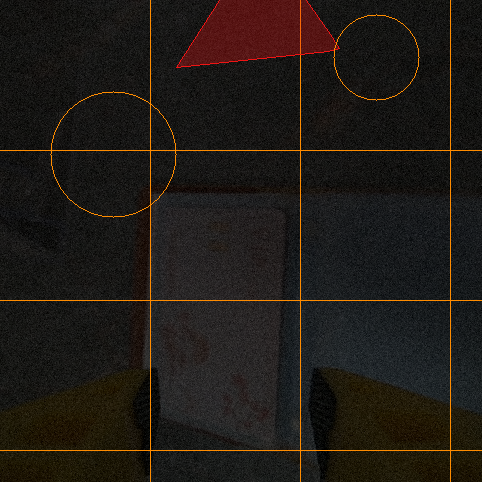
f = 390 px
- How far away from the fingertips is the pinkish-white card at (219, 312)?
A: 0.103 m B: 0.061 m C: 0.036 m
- B
